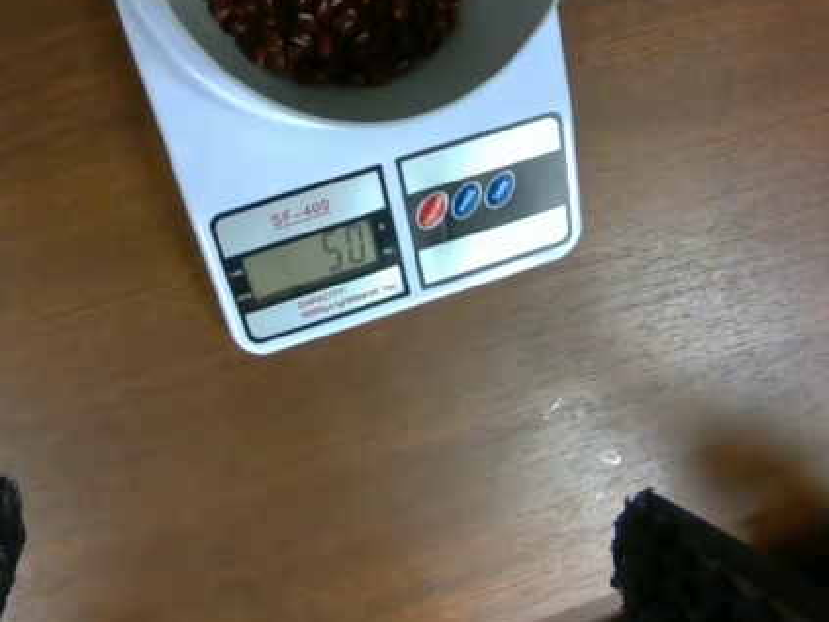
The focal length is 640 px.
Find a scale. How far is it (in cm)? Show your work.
Pixel: (371, 207)
Edge pixels: (168, 149), (574, 143)
Apparent size = √((574 − 168)² + (149 − 143)²) = 406 px
Real size ≈ 15.7 cm
Distance = focal length × real size ÷ apparent size = 640 × 15.7 ÷ 406 = 24.7 cm
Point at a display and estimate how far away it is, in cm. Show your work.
Pixel: (332, 254)
Edge pixels: (249, 279), (372, 239)
Apparent size = √((372 − 249)² + (279 − 239)²) = 129 px
Real size ≈ 5.0 cm
Distance = focal length × real size ÷ apparent size = 640 × 5.0 ÷ 129 = 24.8 cm
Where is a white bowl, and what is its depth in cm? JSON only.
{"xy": [271, 91], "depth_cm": 17.9}
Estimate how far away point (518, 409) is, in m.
0.30
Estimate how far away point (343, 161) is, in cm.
23.8
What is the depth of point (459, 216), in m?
0.26
